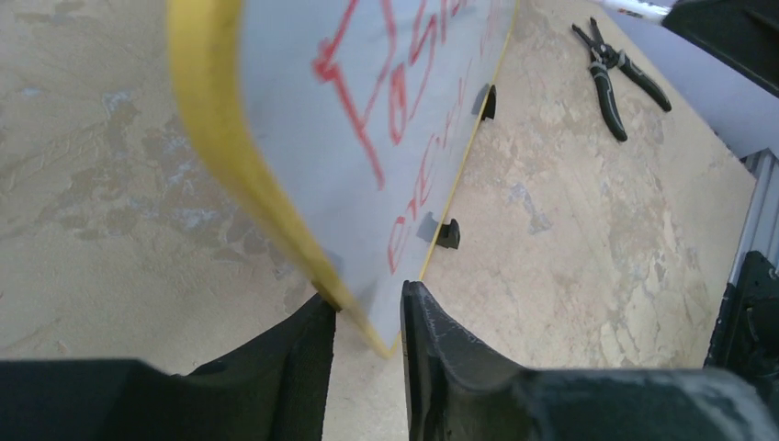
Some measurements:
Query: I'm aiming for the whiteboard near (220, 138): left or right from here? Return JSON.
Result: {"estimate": "left"}
